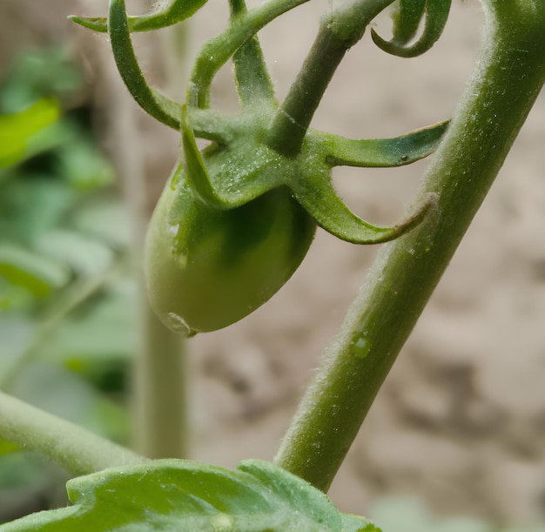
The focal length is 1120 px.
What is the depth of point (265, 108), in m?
0.123
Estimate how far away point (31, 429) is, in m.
0.134
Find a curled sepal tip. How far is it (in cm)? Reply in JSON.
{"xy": [343, 216], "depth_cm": 11.8}
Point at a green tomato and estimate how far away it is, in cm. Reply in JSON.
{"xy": [220, 256], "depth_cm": 12.2}
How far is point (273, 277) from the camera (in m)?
0.125
